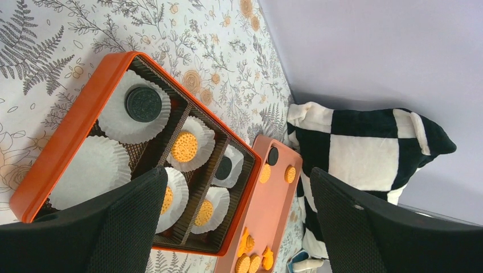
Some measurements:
Euclidean distance to the cookies @ (184, 145) from fingertips: 9.8 in
